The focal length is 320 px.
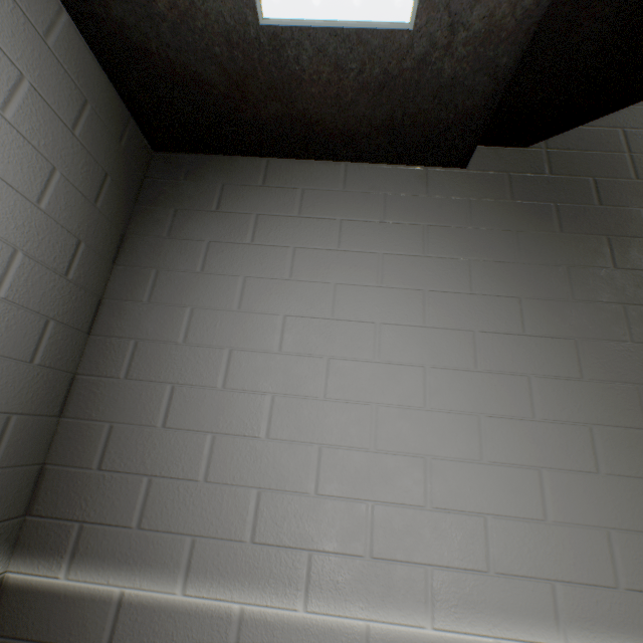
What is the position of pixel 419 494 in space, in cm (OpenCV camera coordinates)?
(34, 61, 112)

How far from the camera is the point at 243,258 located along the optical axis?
4.79ft

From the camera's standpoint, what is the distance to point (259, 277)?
1425 millimetres

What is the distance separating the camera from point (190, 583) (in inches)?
41.6

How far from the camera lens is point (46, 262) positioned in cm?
113

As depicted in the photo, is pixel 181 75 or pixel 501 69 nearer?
pixel 501 69

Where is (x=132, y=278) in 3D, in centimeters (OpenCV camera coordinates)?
(-85, -19, 144)

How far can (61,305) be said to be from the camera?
3.96 ft

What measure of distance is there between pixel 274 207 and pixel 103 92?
0.81 metres

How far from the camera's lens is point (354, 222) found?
4.95ft

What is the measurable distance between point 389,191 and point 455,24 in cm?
62

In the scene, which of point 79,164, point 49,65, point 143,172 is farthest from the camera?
point 143,172

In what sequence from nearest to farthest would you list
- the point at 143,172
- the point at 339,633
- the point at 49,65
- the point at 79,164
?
the point at 339,633, the point at 49,65, the point at 79,164, the point at 143,172

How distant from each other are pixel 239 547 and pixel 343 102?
1.73m

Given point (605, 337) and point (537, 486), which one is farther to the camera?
point (605, 337)

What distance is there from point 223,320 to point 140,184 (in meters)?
0.87

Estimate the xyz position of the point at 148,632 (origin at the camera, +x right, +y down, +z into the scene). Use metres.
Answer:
(-0.55, 0.98, 1.02)

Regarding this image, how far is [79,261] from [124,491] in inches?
35.1

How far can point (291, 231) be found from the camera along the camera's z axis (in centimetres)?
150

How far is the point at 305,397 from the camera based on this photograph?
125 centimetres

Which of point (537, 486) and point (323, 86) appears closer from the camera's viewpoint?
point (537, 486)

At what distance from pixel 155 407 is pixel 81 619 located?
2.20 feet

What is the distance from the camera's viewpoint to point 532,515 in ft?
3.59
